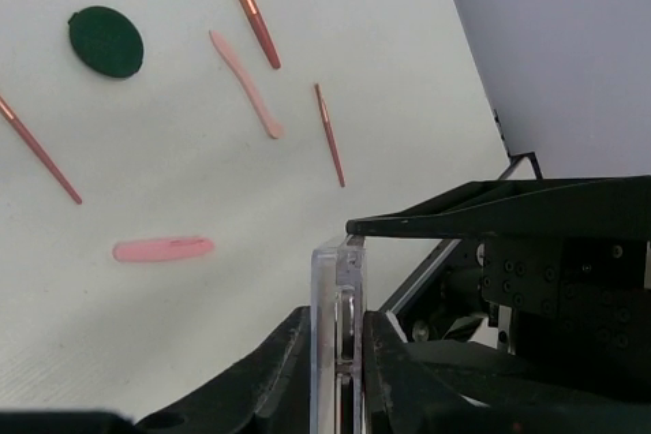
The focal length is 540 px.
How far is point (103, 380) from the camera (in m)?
0.378
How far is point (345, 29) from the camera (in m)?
0.558
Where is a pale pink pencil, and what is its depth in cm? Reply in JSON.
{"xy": [249, 86], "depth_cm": 46.9}
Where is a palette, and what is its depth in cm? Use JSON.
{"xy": [341, 358], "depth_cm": 12.9}
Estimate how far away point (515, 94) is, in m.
0.792
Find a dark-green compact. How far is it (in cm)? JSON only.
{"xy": [108, 42], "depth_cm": 38.0}
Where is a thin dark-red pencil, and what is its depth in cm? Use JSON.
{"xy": [328, 134], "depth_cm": 53.5}
